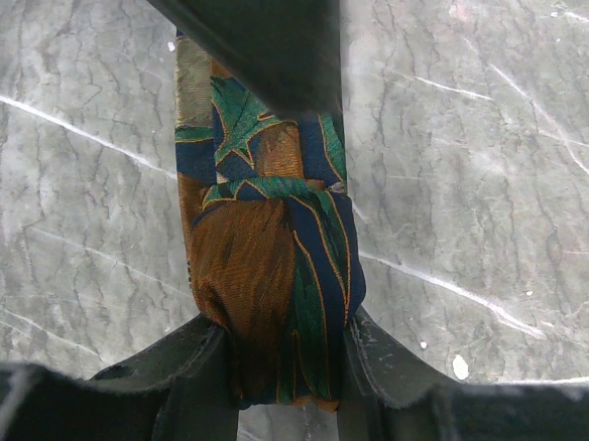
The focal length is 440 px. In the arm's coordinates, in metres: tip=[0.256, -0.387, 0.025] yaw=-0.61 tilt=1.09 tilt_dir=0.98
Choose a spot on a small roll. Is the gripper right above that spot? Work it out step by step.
Small roll: pixel (274, 261)
Spot straight below the gripper: (294, 295)
Gap right in the picture ≈ -0.003 m
Gap up in the picture ≈ 0.006 m
Picture right, in the arm's axes = (cos(yaw), sin(yaw)) = (cos(-0.61), sin(-0.61)) = (0.820, -0.573)
Picture up, in the arm's axes = (-sin(yaw), cos(yaw)) = (0.573, 0.820)
Move = gap right × picture right + gap up × picture up = -0.003 × (0.820, -0.573) + 0.006 × (0.573, 0.820) = (0.001, 0.007) m
New position = tip + move = (0.256, -0.387) + (0.001, 0.007) = (0.257, -0.380) m
Length of the move = √(0.001² + 0.007²) = 0.007 m
Lined up (within 0.02 m)? 0.007 < 0.02, so yes
